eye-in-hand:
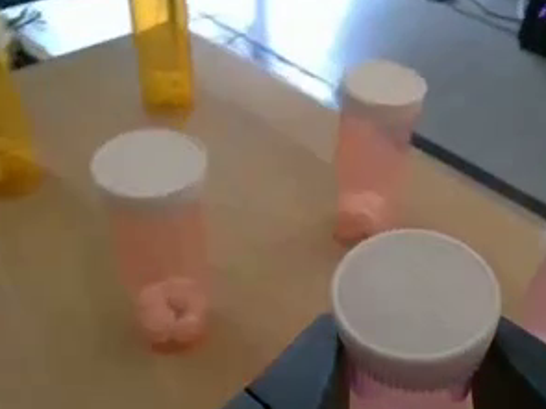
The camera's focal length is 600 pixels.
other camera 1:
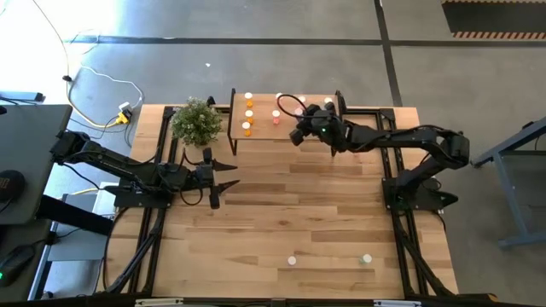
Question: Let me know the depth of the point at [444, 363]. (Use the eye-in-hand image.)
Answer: 81 mm

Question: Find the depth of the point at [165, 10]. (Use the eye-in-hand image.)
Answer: 248 mm

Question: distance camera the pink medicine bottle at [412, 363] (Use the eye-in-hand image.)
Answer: 81 mm

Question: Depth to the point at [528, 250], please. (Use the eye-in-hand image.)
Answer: 217 mm

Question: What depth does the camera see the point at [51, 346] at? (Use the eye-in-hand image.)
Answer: 181 mm

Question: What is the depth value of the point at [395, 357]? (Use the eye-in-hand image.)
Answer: 82 mm

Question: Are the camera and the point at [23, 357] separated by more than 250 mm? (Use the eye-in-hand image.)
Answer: No

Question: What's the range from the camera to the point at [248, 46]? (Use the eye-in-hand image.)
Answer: 2360 mm

